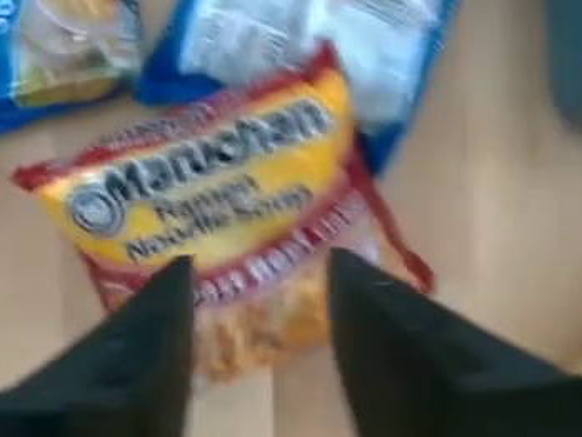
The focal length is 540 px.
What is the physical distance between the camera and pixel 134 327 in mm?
72

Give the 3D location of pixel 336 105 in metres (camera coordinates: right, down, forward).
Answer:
(0.015, -0.040, 0.194)

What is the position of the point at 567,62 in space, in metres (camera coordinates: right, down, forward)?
(0.118, -0.068, 0.251)

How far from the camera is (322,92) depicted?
0.19 meters

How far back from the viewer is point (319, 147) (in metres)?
0.19

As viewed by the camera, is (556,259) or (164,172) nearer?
(164,172)

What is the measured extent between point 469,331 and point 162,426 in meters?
0.04

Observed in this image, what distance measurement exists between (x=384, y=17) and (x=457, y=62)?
51mm

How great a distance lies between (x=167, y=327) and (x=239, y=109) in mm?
126

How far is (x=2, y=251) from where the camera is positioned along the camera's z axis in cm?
23.2

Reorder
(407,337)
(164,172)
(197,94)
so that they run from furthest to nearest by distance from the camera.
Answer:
(197,94) > (164,172) > (407,337)

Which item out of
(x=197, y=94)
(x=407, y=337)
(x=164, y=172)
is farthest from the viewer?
(x=197, y=94)

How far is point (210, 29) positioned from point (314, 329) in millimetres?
125

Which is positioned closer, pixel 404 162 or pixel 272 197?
pixel 272 197

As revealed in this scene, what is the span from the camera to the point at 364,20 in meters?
0.22

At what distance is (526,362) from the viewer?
6.8cm

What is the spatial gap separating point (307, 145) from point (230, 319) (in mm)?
69

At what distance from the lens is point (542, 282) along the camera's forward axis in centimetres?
26.3

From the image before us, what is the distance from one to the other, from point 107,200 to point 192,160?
3.3cm

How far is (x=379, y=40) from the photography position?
0.732 feet

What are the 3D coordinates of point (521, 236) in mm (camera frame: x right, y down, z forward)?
(101, 8, 261)

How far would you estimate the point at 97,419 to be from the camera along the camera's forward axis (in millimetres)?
45

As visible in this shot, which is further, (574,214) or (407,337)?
(574,214)
